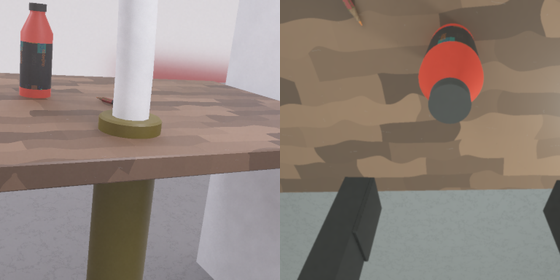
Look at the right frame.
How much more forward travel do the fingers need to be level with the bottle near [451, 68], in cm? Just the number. 10.1
